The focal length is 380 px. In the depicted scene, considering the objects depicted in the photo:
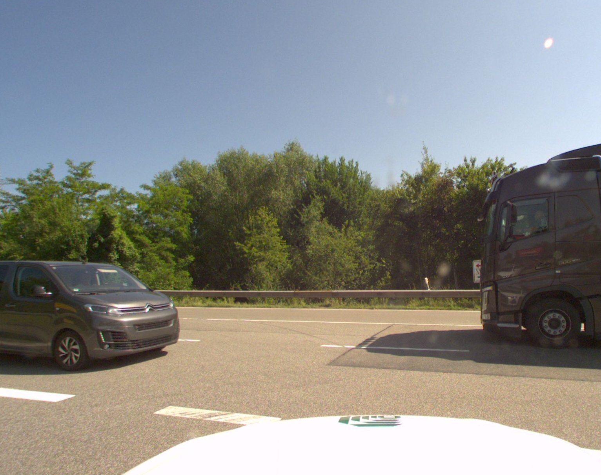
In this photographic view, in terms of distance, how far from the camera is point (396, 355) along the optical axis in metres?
6.67

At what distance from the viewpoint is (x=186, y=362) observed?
7.02m

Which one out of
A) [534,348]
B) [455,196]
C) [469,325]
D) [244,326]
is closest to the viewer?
[534,348]

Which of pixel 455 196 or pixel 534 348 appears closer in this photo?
pixel 534 348

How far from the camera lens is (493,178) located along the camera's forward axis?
807 cm

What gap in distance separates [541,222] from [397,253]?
564 inches

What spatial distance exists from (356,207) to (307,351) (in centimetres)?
2751

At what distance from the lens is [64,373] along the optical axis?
6.65 meters

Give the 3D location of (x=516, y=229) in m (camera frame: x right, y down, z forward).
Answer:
(4.50, -0.18, 7.30)

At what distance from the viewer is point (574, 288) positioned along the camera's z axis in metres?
6.41

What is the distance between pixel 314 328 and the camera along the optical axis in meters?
10.4

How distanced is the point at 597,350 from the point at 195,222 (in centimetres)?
3558

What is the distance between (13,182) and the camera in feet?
125

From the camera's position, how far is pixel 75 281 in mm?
9511

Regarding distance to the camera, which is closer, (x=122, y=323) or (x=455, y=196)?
(x=122, y=323)

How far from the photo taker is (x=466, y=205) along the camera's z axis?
17.1 m

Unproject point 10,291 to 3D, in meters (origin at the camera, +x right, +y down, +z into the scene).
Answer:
(-4.89, 0.97, 7.48)

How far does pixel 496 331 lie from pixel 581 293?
5.70 ft

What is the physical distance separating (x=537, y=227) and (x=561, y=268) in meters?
0.93

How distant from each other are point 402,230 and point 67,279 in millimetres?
15218

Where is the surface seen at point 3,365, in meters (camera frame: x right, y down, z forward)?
(-5.19, 2.30, 7.65)

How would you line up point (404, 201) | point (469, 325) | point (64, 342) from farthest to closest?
point (404, 201), point (469, 325), point (64, 342)

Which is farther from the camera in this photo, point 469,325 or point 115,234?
point 115,234
